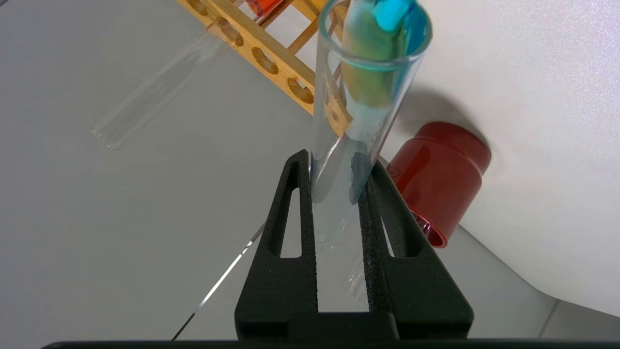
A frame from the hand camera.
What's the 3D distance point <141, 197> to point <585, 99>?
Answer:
41.7 cm
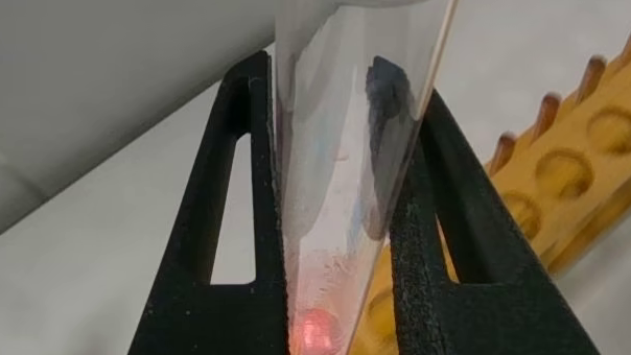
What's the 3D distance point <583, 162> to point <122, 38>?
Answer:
24.1 cm
